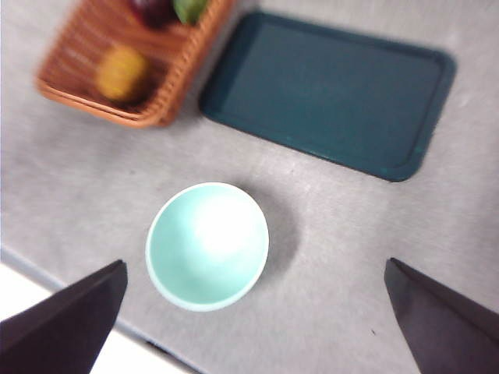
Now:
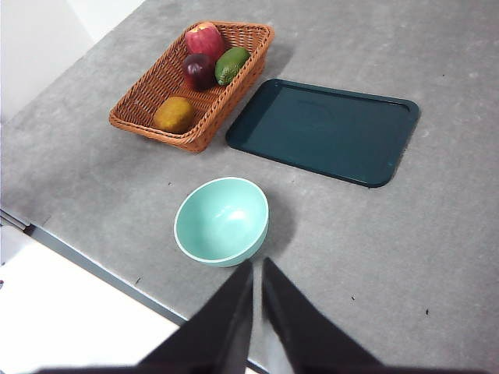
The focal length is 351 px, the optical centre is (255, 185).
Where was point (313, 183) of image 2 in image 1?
[318, 174]
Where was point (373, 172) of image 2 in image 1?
[395, 160]
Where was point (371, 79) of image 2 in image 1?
[390, 11]
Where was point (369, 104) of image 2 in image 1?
[388, 53]
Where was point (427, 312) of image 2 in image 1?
hidden
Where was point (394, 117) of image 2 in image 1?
[422, 75]
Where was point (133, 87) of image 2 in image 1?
[62, 32]
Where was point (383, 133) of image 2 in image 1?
[409, 100]
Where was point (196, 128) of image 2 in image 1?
[158, 105]
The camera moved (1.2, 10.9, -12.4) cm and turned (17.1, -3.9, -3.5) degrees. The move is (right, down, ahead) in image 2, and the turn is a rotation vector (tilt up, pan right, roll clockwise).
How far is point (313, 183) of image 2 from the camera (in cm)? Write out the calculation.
In image 1: (318, 174)
Lens distortion: small
Corrected for the turn = (318, 174) rotated by (-17.1, 3.9, 3.5) degrees = (343, 287)
Parallax in y = 287 - 183 = 104 px
Pixels from centre = 287 - 185 = 102 px
Depth = (focal length · move down - pixels from centre · move ahead) / parallax = (351 · 10.9 - 102 · (-12.4)) / 104 = (3825.9 - (-1264.8)) / 104 = 5090.7 / 104 = 48.9 cm
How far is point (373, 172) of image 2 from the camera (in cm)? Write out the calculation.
In image 1: (395, 160)
Lens distortion: small
Corrected for the turn = (395, 160) rotated by (-17.1, 3.9, 3.5) degrees = (426, 277)
Parallax in y = 277 - 172 = 105 px
Pixels from centre = 277 - 185 = 92 px
Depth = (focal length · move down - pixels from centre · move ahead) / parallax = (351 · 10.9 - 92 · (-12.4)) / 105 = (3825.9 - (-1140.8)) / 105 = 4966.7 / 105 = 47.3 cm
